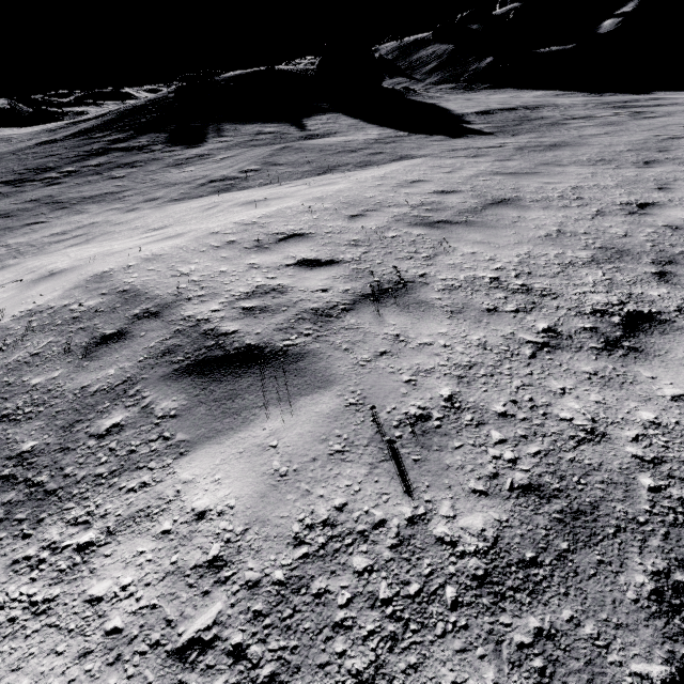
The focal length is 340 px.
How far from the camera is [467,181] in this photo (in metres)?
7.59

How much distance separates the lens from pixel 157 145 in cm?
1822

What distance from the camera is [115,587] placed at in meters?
1.54

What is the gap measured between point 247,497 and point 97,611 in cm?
73

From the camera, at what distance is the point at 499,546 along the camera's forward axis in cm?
159

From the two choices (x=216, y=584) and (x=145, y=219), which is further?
(x=145, y=219)

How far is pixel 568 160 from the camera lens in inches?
358

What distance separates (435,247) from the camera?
15.1 feet

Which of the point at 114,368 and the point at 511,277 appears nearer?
the point at 114,368

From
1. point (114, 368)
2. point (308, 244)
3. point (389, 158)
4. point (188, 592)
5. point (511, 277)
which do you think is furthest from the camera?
point (389, 158)

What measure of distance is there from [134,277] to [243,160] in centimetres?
1097

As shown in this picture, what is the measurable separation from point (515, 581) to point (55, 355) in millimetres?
3850

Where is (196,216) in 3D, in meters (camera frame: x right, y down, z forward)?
(-3.24, -2.79, 7.60)

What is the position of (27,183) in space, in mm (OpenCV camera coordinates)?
(-14481, -7302, 15734)

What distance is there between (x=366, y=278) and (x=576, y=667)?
3.28m

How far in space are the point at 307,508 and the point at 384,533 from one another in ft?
1.32

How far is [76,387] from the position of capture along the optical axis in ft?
9.11

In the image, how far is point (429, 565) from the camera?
1537mm

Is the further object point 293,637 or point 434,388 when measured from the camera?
point 434,388

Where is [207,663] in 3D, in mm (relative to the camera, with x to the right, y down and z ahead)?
(-514, 1230, 1310)

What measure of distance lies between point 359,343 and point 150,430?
1.65m

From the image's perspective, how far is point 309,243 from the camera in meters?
4.82

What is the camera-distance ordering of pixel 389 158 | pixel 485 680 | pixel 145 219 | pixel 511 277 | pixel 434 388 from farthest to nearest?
1. pixel 389 158
2. pixel 145 219
3. pixel 511 277
4. pixel 434 388
5. pixel 485 680
